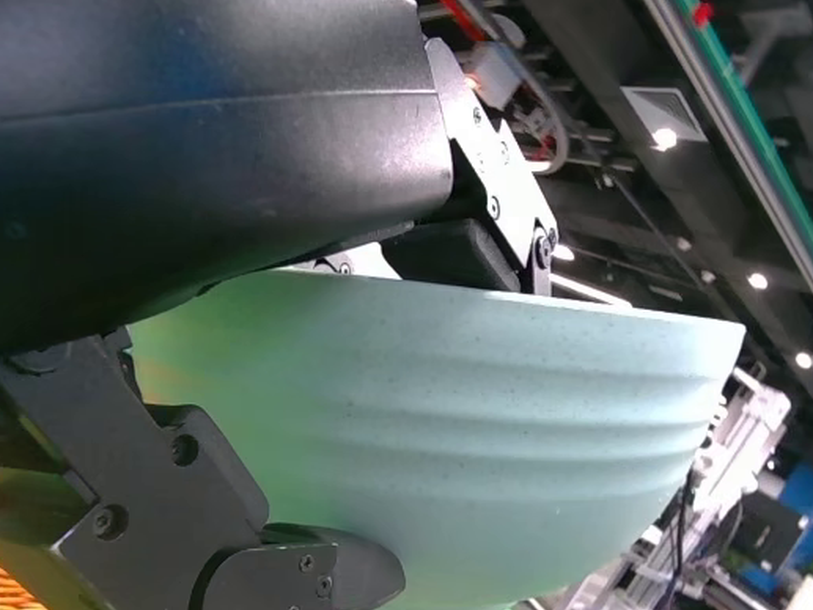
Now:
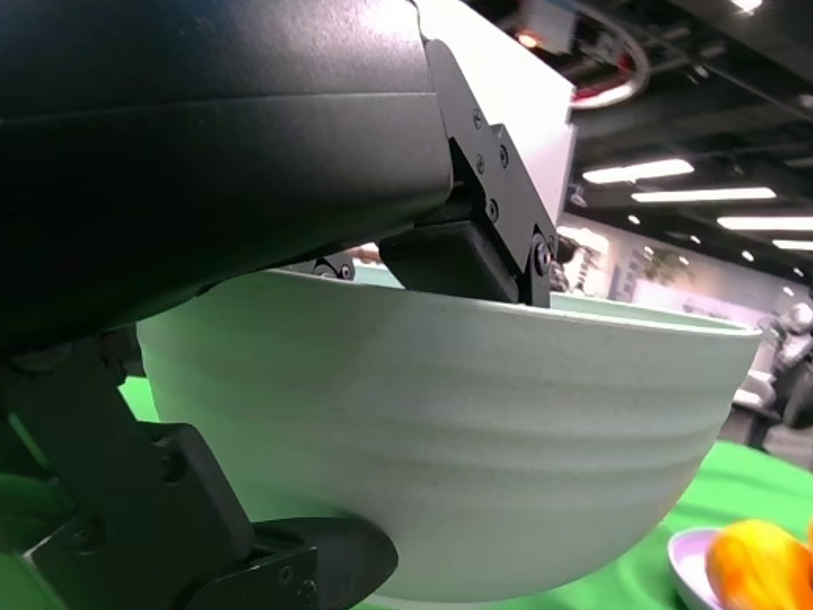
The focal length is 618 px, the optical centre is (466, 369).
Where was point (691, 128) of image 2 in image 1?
[584, 224]
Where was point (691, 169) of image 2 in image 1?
[572, 258]
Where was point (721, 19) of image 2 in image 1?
[638, 145]
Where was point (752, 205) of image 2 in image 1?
hidden
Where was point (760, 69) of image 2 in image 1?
[655, 201]
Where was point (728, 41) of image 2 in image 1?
[638, 166]
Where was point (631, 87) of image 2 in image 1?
[548, 166]
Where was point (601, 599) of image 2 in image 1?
out of view
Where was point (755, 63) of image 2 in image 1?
[653, 194]
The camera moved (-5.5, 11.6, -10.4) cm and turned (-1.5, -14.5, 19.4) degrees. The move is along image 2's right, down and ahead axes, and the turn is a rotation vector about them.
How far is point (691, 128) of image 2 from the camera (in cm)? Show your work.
Same point in image 1: (584, 224)
Lens distortion: small
Without the rotation = (584, 224) rotated by (1.5, 14.5, -19.4) degrees = (692, 134)
Shift in y = 134 - 128 = 6 px, too small to triangulate
Estimated depth: about 512.1 cm
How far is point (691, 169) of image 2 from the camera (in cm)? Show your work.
Same point in image 1: (572, 258)
Lens distortion: small
Without the rotation = (572, 258) rotated by (1.5, 14.5, -19.4) degrees = (691, 174)
Shift in y = 174 - 169 = 5 px, too small to triangulate
Estimated depth: about 559.8 cm
